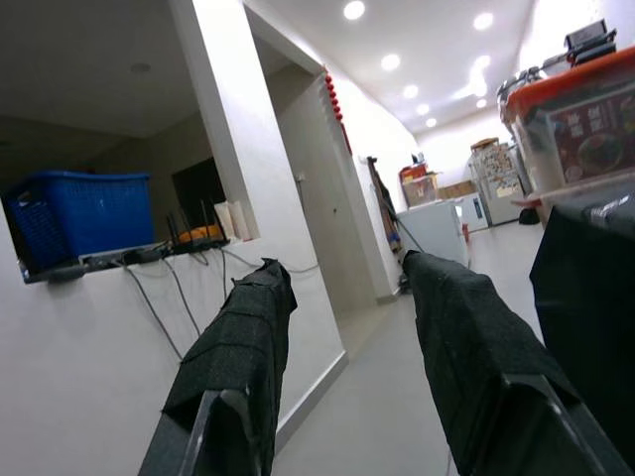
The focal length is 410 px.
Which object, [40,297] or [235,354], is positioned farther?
[40,297]

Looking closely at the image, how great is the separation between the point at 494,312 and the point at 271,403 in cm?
4.4

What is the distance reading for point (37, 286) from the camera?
33.72 inches

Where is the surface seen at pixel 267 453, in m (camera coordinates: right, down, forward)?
(-0.010, 0.040, 0.074)

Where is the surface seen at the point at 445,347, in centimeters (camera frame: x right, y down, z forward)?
(2.4, 2.1, 7.7)

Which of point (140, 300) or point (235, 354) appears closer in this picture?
point (235, 354)

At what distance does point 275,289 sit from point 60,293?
972mm

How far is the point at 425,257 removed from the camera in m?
0.099

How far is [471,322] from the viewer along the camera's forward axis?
0.227ft

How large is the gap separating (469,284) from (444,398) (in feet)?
0.075

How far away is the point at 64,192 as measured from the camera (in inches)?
48.98

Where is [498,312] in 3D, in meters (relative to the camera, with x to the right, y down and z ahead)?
(0.031, 0.013, 0.070)

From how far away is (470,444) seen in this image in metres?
0.068

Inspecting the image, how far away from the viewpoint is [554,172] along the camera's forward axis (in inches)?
42.16

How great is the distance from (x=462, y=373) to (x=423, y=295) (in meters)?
0.024

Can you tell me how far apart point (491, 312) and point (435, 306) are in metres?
0.015

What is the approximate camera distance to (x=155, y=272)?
3.298 feet

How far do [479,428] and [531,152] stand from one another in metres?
1.190

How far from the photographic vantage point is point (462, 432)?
7.1 cm

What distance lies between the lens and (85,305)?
0.895 m
